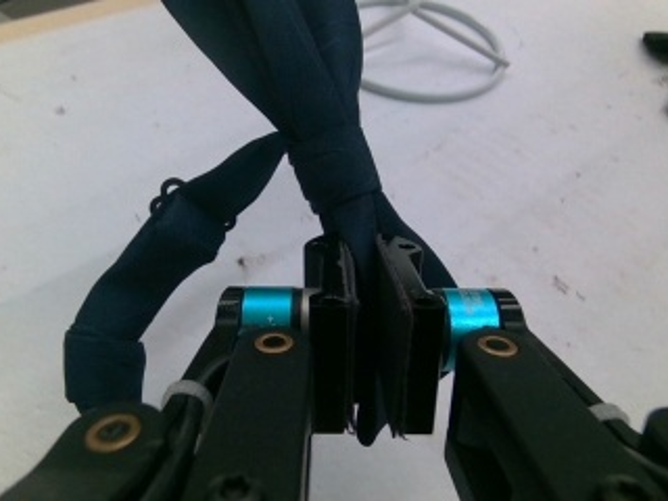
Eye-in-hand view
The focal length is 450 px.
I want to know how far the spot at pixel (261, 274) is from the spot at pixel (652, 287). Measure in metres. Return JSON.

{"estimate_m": 0.182}

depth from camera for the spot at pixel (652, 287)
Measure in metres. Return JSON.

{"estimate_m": 0.217}

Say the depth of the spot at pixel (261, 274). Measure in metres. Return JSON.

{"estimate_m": 0.201}

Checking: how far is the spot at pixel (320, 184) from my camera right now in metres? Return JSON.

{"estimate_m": 0.090}

